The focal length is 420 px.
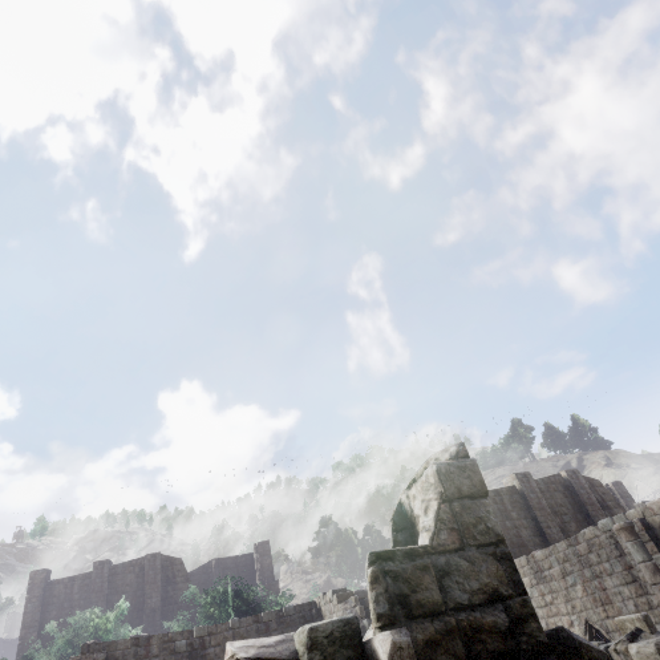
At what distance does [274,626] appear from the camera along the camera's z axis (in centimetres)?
1977

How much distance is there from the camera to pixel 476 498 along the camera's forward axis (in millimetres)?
3880

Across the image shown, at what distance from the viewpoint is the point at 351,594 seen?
60.7ft

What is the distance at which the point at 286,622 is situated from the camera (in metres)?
20.0

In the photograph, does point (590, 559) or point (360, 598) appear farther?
point (360, 598)

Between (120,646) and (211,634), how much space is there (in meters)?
3.65

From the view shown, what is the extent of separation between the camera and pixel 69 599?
3561cm

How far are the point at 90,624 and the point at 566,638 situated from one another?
115ft

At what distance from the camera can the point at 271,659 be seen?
297 centimetres

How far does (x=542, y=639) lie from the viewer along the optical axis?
332 cm

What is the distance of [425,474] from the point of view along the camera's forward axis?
4.06 meters

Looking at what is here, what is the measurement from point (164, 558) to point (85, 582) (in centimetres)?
640

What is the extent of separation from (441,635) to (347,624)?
2.12ft

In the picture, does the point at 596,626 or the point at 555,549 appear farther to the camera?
the point at 555,549

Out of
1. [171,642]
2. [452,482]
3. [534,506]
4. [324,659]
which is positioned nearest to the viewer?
[324,659]

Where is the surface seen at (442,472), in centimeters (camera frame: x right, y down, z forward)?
(98, 127, 392)

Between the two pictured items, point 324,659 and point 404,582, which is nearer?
point 324,659

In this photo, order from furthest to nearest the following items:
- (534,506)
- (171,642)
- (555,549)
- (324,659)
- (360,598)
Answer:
(534,506)
(360,598)
(555,549)
(171,642)
(324,659)

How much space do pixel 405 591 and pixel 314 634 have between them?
70cm

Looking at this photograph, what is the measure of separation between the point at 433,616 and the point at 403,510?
1.55m

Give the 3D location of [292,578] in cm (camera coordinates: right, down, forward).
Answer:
(-711, 4503, 7932)

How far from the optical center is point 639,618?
25.4 feet

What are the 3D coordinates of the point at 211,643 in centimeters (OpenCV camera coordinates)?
(-512, 1338, 1867)
